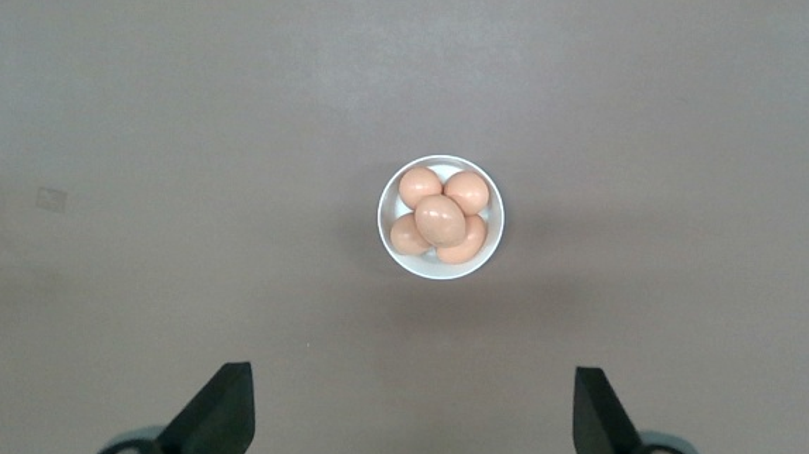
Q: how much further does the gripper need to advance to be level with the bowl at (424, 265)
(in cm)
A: 36.3 cm
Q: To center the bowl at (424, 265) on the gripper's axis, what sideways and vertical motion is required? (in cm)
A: left by 1.5 cm, down by 6.6 cm
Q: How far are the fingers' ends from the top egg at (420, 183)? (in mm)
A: 353 mm
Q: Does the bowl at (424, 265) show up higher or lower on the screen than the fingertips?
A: higher
